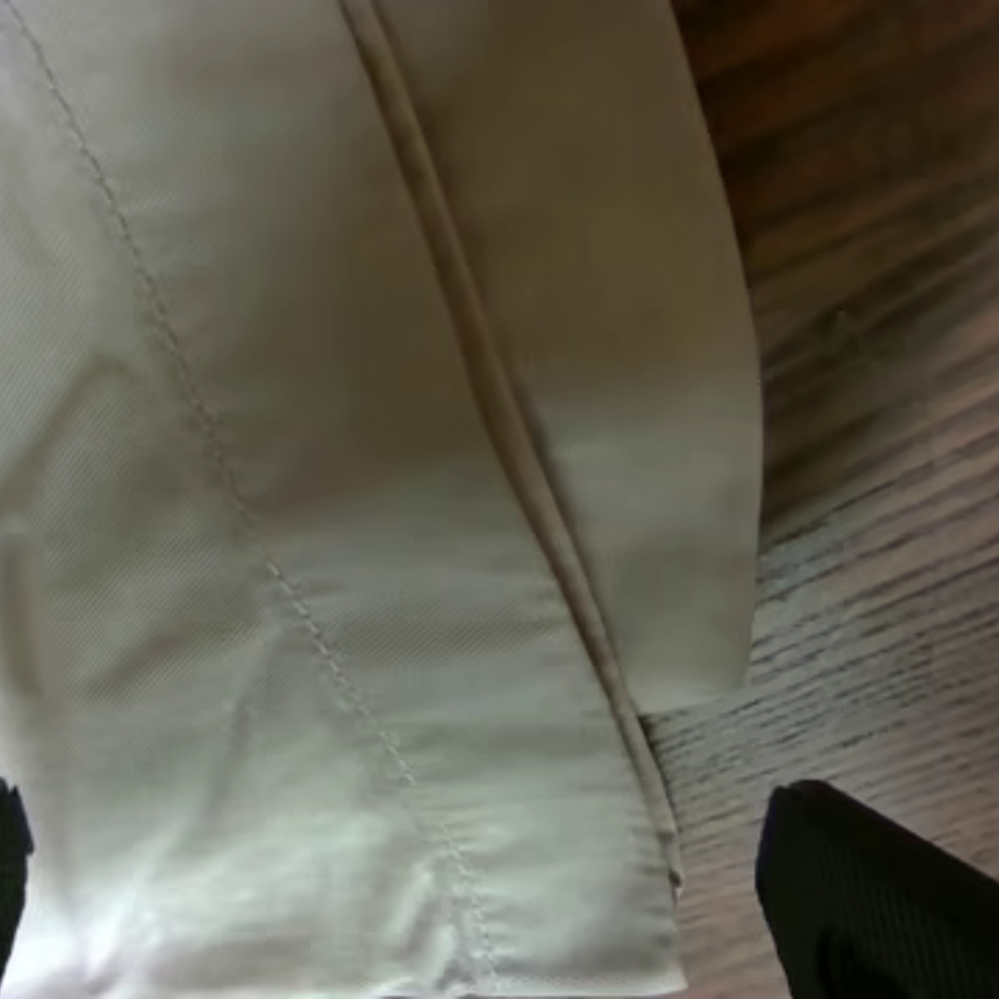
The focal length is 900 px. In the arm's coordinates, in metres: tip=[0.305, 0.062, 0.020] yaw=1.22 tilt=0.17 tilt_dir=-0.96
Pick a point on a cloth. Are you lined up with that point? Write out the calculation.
Cloth: pixel (137, 376)
Spot straight below the gripper: (411, 653)
Error right in the picture ~ -0.031 m
Error up in the picture ~ 0.036 m
Picture right, in the arm's axes = (cos(yaw), sin(yaw)) = (cos(1.22), sin(1.22)) = (0.344, 0.939)
Picture up, in the arm's axes = (-sin(yaw), cos(yaw)) = (-0.939, 0.344)
Move = error right * picture right + error up * picture up = -0.031 * (0.344, 0.939) + 0.036 * (-0.939, 0.344) = (-0.044, -0.017) m
Goal = tip + move = (0.305, 0.062) + (-0.044, -0.017) = (0.261, 0.045) m
Distance to move = sqrt((-0.044)**2 + (-0.017)**2) = 0.047 m
Lined up (within 0.02 m)? 0.047 >= 0.02, so no
